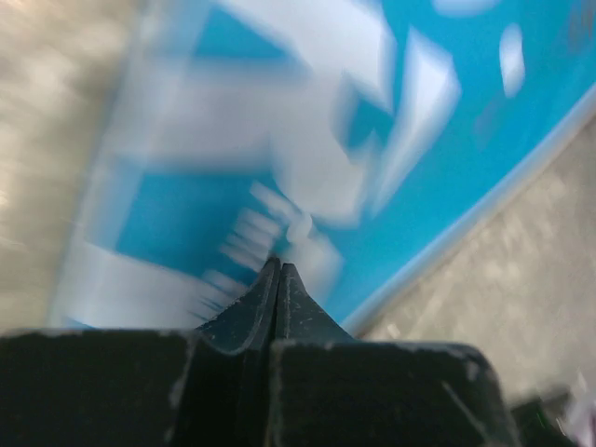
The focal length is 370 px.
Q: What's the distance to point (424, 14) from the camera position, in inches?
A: 6.0
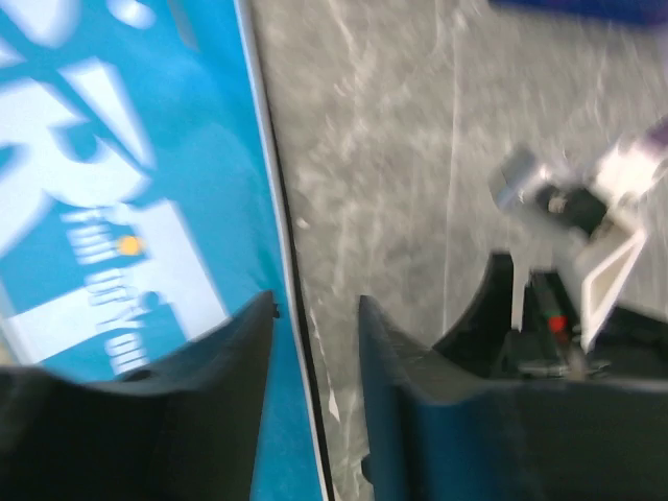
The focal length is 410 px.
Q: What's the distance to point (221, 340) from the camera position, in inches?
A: 3.8
